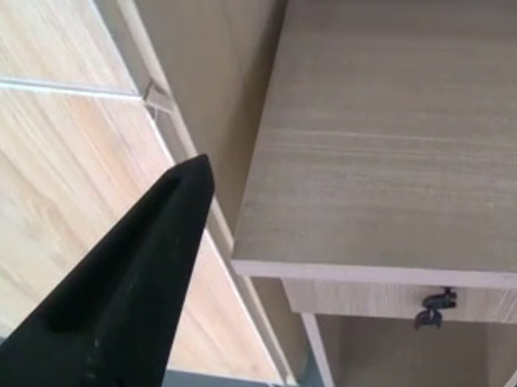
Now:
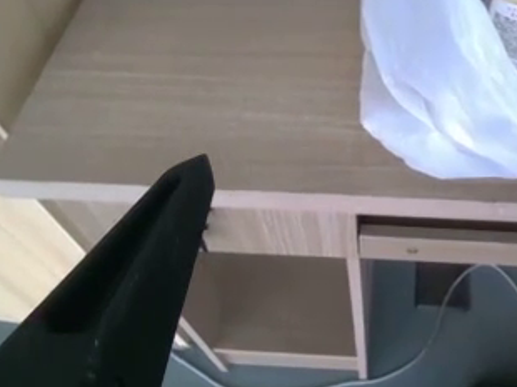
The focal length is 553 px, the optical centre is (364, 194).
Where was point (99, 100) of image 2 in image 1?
[331, 165]
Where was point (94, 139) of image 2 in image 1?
[339, 212]
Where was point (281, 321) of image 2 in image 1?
[403, 362]
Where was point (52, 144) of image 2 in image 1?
[294, 217]
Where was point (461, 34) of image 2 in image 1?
out of view
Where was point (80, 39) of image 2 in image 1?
[289, 92]
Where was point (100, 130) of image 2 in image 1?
[344, 202]
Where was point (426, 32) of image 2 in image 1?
out of view
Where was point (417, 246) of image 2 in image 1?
out of view
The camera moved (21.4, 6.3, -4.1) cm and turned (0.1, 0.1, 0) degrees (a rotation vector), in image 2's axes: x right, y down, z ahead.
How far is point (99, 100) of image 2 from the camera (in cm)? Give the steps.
In image 1: (331, 165)
Lens distortion: small
Corrected for the turn = (331, 165) rotated by (-0.1, -0.1, 0) degrees = (330, 166)
Shift in x = 330 − 99 = 231 px
Pixels from centre = 330 − 364 = -34 px
Depth = (focal length × move right − pixels from centre × move ahead) / shift = (553 × 21.4 − (-34) × (-4.1)) / 231 = (11834.2 − 139.4) / 231 = 11694.8 / 231 = 50.6 cm
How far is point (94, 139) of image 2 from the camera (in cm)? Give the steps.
In image 1: (339, 212)
Lens distortion: small
Corrected for the turn = (339, 212) rotated by (-0.1, -0.1, 0) degrees = (338, 213)
Shift in x = 338 − 94 = 244 px
Pixels from centre = 338 − 364 = -26 px
Depth = (focal length × move right − pixels from centre × move ahead) / shift = (553 × 21.4 − (-26) × (-4.1)) / 244 = (11834.2 − 106.6) / 244 = 11727.6 / 244 = 48.1 cm
